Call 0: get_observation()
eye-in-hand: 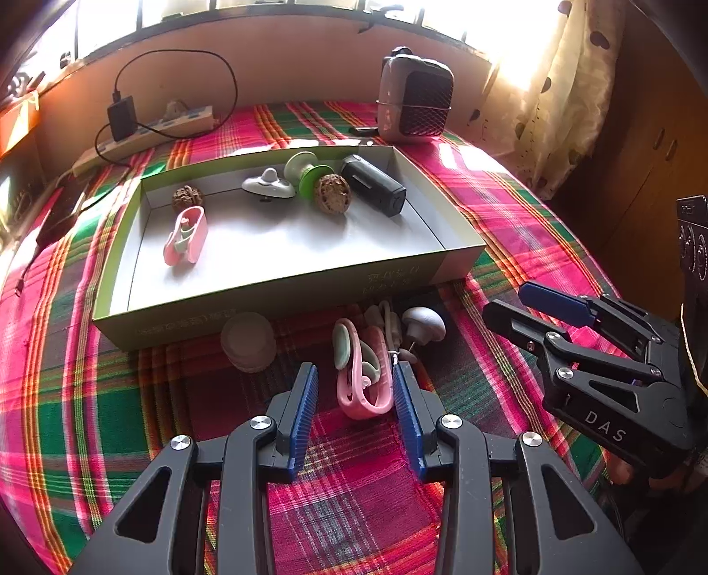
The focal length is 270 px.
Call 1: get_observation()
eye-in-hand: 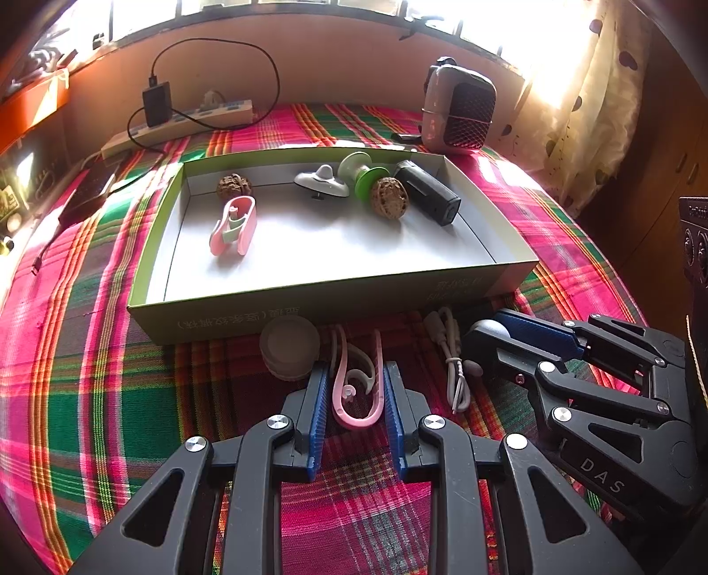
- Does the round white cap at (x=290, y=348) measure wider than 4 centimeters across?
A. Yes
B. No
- B.
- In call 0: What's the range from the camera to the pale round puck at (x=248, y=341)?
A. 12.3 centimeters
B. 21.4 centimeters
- A.
